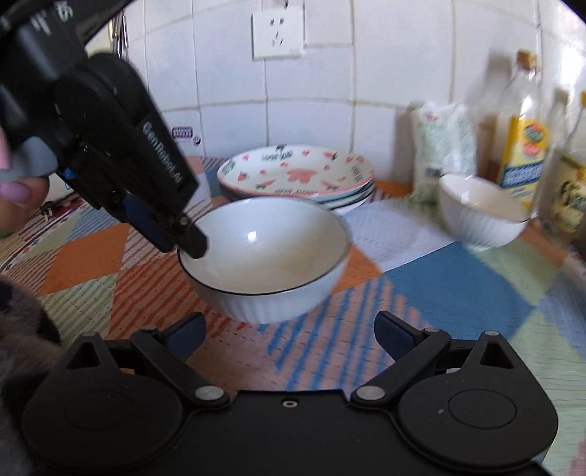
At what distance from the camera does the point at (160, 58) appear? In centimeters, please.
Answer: 42.9 centimeters
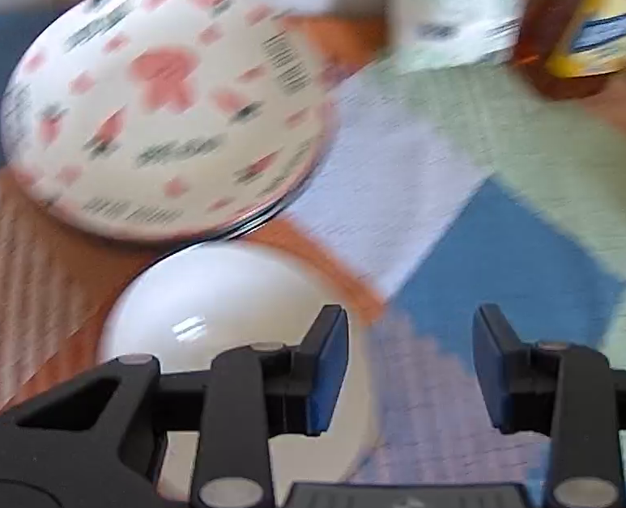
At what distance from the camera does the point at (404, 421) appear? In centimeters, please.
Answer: 32.4 centimeters
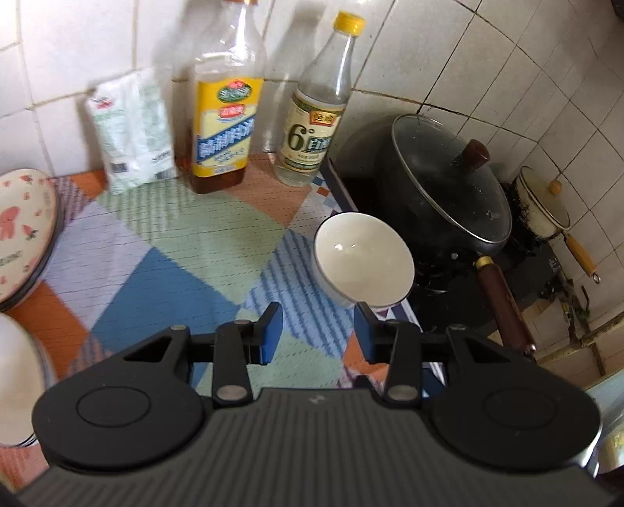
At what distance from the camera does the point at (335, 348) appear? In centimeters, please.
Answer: 30.2 centimeters
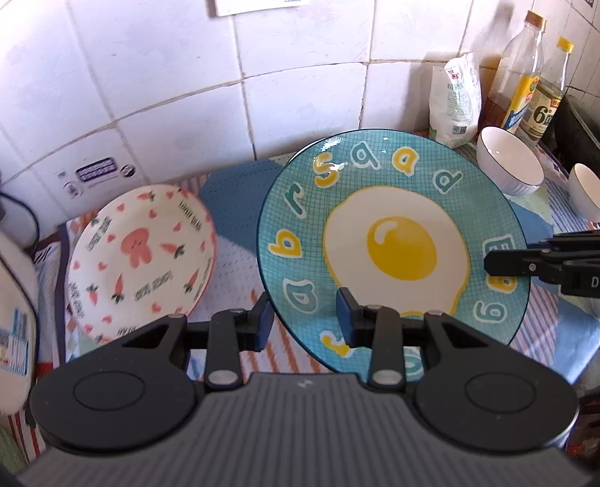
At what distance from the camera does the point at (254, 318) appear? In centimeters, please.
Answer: 10.4 centimeters
